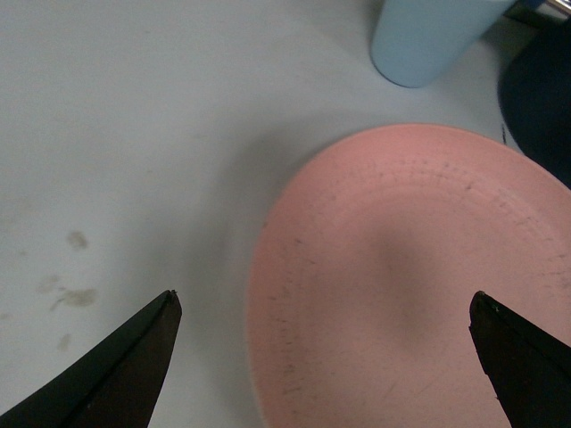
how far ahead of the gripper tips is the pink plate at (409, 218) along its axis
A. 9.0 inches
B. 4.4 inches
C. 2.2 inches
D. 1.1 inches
B. 4.4 inches
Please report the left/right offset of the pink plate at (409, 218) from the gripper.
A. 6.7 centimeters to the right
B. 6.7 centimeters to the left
A. 6.7 centimeters to the right
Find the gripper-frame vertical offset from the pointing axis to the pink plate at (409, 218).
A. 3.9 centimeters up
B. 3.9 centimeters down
B. 3.9 centimeters down
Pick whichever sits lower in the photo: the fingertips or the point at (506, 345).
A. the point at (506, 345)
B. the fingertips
A. the point at (506, 345)
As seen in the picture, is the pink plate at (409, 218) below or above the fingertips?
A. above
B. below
A. above
